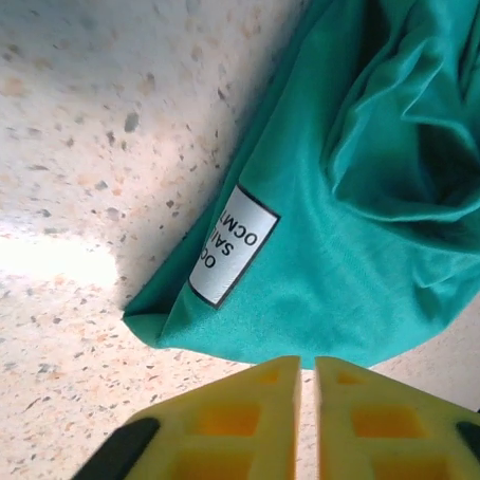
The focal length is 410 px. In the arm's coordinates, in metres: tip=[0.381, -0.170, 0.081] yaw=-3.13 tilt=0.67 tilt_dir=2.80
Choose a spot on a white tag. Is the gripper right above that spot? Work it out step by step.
White tag: pixel (244, 225)
Where the gripper would land: (208, 253)
Gap right in the image ≈ 0.012 m
Gap up in the image ≈ 0.006 m
Image right, in the arm's axes = (cos(yaw), sin(yaw)) = (cos(-3.13), sin(-3.13)) = (-1.000, -0.012)
Image up, in the arm's axes = (-sin(yaw), cos(yaw)) = (0.012, -1.000)
Move = gap right × image right + gap up × image up = 0.012 × (-1.000, -0.012) + 0.006 × (0.012, -1.000) = (-0.012, -0.006) m
Goal = tip + move = (0.381, -0.170) + (-0.012, -0.006) = (0.369, -0.176) m
Length of the move = √((-0.012)² + (-0.006)²) = 0.013 m
Lined up (within 0.02 m)? 0.013 < 0.02, so yes
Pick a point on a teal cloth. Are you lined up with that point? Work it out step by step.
Teal cloth: pixel (456, 133)
Where the gripper would land: (208, 253)
Gap right in the image ≈ 0.094 m
Gap up in the image ≈ 0.017 m
Image right, in the arm's axes = (cos(yaw), sin(yaw)) = (cos(-3.13), sin(-3.13)) = (-1.000, -0.012)
Image up, in the arm's axes = (-sin(yaw), cos(yaw)) = (0.012, -1.000)
Move = gap right × image right + gap up × image up = 0.094 × (-1.000, -0.012) + 0.017 × (0.012, -1.000) = (-0.094, -0.018) m
Goal = tip + move = (0.381, -0.170) + (-0.094, -0.018) = (0.287, -0.188) m
Length of the move = √((-0.094)² + (-0.018)²) = 0.096 m
Lined up (within 0.02 m)? 0.096 ≥ 0.02, so no
